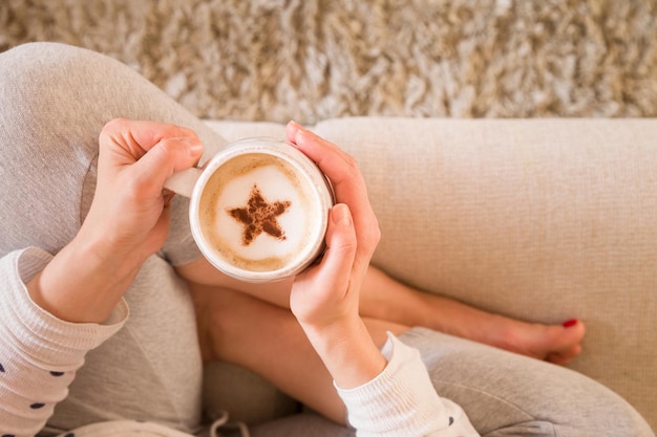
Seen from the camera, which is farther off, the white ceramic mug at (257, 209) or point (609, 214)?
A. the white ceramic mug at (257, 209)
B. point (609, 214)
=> B. point (609, 214)
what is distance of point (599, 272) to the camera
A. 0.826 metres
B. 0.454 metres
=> A. 0.826 metres
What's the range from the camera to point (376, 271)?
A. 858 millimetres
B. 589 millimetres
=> A. 858 millimetres
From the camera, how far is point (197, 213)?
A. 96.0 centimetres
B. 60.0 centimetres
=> B. 60.0 centimetres
